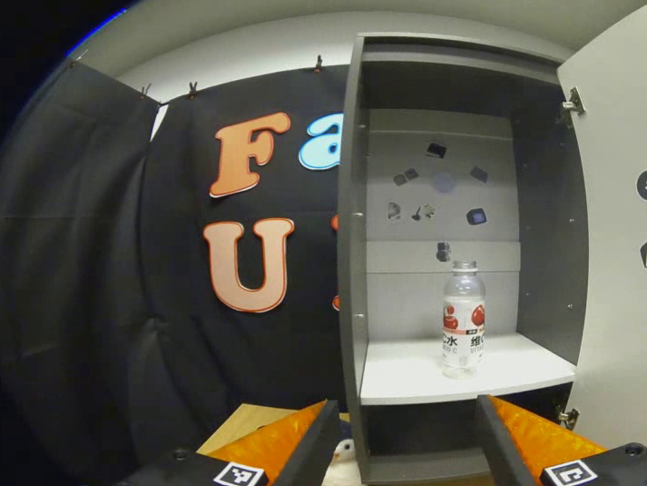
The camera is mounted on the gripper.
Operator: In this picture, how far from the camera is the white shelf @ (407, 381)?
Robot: 36.8 cm.
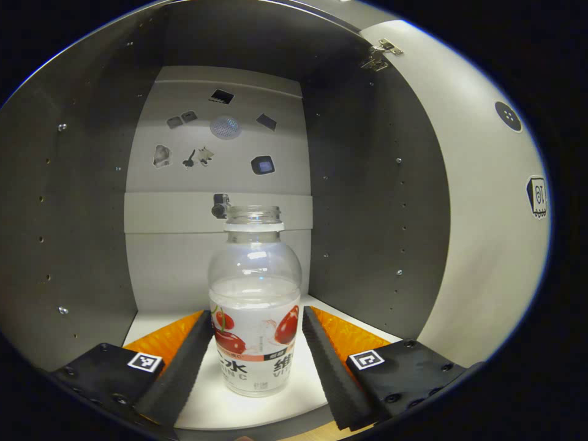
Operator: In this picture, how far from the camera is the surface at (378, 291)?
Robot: 24.9 cm.
